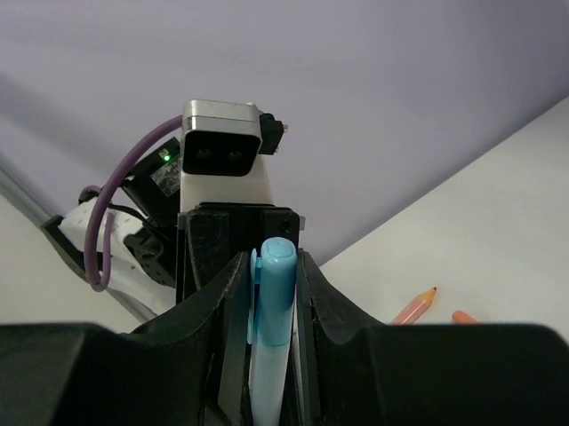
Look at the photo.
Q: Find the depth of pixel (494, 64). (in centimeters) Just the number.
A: 67.1
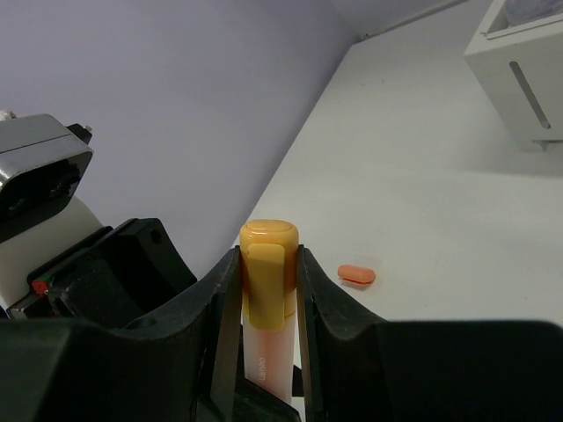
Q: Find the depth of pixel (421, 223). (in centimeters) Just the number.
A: 36.3
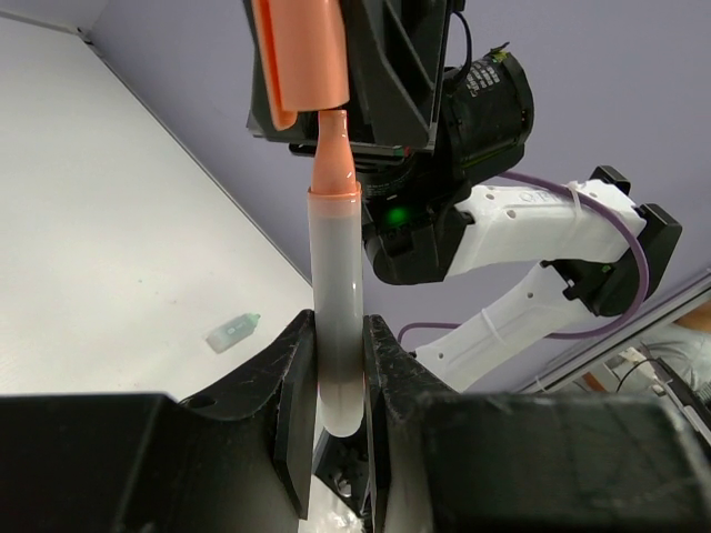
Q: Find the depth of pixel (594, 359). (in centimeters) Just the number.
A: 75.4
